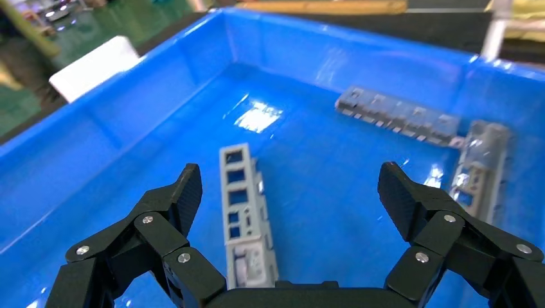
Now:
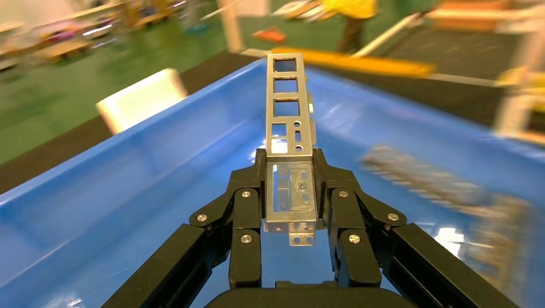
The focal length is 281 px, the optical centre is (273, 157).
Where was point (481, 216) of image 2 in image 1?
[456, 147]
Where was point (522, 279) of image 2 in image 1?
[496, 202]
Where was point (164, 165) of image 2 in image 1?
[124, 137]
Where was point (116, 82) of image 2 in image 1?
hidden
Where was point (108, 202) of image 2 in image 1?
[68, 182]
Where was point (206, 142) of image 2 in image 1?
[169, 108]
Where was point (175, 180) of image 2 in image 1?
[139, 151]
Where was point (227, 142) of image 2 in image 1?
[191, 105]
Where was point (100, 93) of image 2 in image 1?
hidden
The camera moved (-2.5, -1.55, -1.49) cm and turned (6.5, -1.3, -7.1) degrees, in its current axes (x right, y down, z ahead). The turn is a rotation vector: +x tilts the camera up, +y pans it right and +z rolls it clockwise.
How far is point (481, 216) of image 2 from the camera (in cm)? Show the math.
Match in image 1: (456, 147)
Lens distortion: small
Without the rotation = (456, 147) rotated by (-6.5, 1.3, 7.1) degrees = (464, 203)
Parallax in x = 464 - 481 = -17 px
Pixels from centre = 464 - 273 = 191 px
Depth = (focal length × move right - pixels from centre × move ahead) / parallax = (281 × (-2.5) - 191 × (-1.49)) / (-17) = (-702.5 - (-284.59)) / (-17) = -417.91 / (-17) = 24.6 cm
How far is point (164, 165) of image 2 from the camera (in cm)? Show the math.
Match in image 1: (124, 137)
Lens distortion: small
Without the rotation = (124, 137) rotated by (-6.5, 1.3, 7.1) degrees = (134, 151)
Parallax in x = 134 - 164 = -30 px
Pixels from centre = 134 - 273 = -139 px
Depth = (focal length × move right - pixels from centre × move ahead) / parallax = (281 × (-2.5) - (-139) × (-1.49)) / (-30) = (-702.5 - 207.11) / (-30) = -909.61 / (-30) = 30.3 cm
